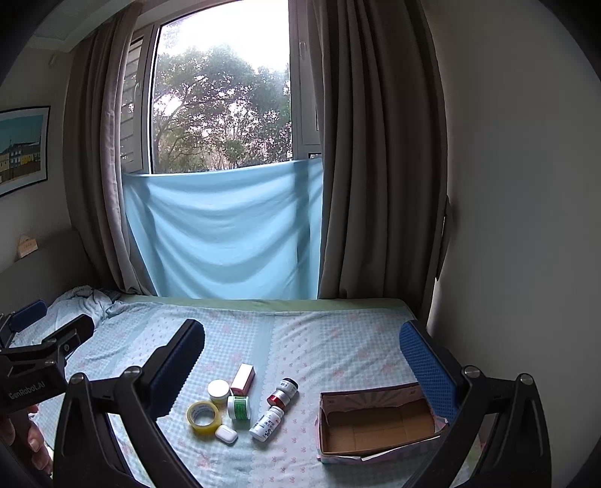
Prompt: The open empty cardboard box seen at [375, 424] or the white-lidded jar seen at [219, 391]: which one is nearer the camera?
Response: The open empty cardboard box is nearer the lens.

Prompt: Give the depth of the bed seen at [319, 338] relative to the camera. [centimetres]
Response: I'd estimate 81.5 cm.

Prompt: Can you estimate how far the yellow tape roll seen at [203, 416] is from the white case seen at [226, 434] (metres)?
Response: It's about 0.101 m.

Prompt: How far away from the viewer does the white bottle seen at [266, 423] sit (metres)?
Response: It's roughly 0.469 m from the lens.

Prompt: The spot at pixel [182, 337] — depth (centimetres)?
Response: 9.1 cm or so.

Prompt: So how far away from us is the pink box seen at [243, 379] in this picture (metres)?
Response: I'd estimate 0.610 m.

